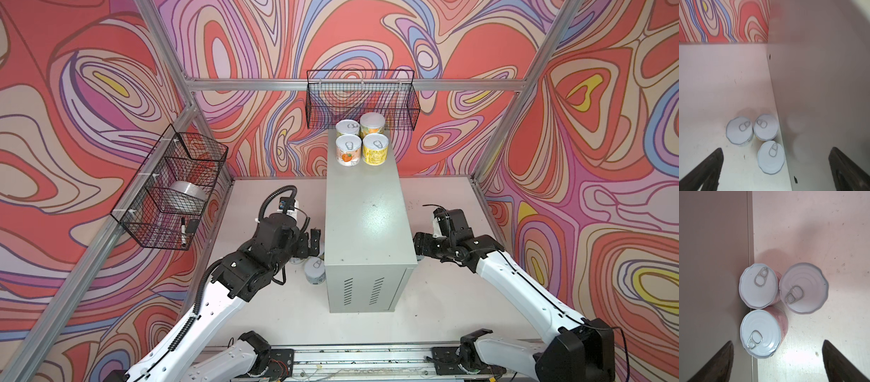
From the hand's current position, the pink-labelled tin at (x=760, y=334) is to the left.
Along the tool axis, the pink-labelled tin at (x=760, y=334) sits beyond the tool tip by 7 cm.
